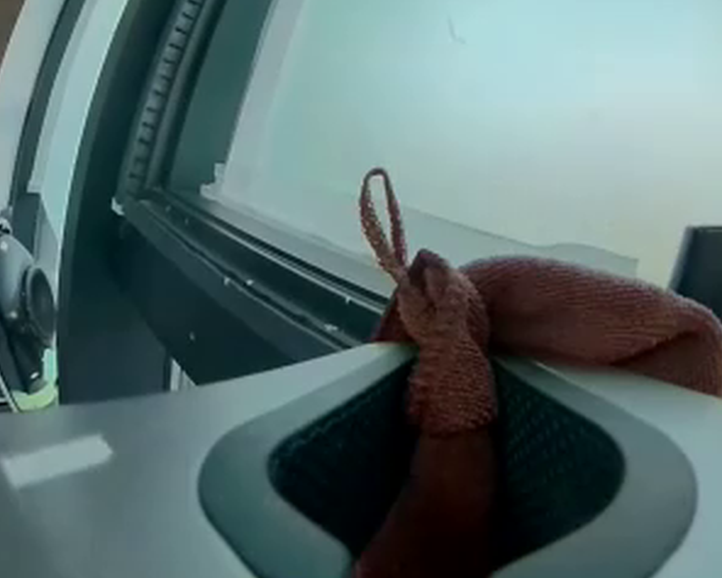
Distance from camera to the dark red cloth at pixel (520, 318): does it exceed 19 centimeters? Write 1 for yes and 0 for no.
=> 0
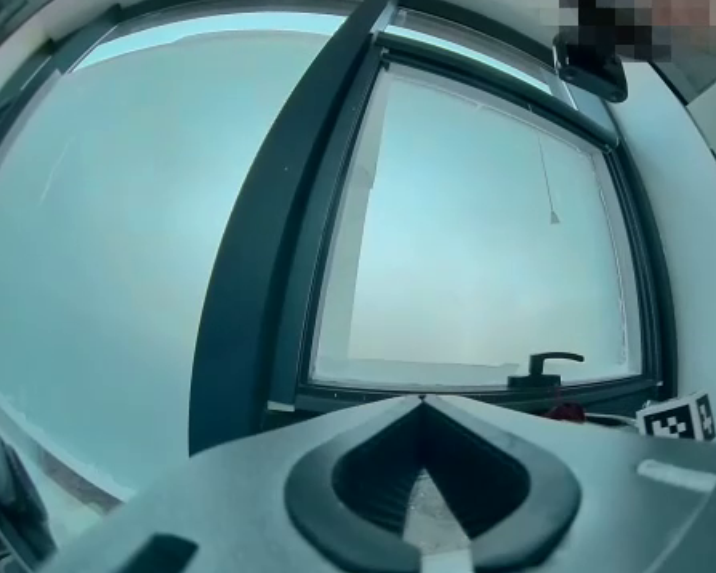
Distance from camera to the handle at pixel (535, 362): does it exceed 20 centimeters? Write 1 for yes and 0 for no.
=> 1
